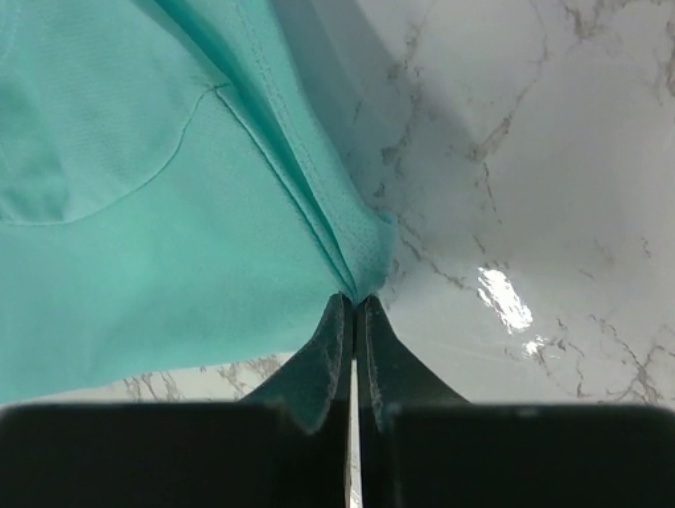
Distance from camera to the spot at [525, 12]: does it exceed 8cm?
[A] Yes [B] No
A
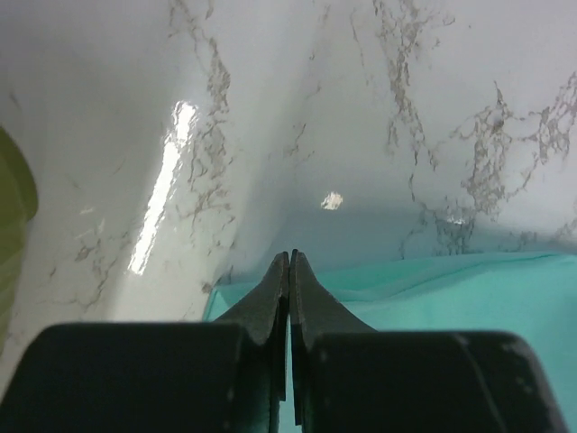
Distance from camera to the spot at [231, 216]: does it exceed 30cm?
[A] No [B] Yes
A
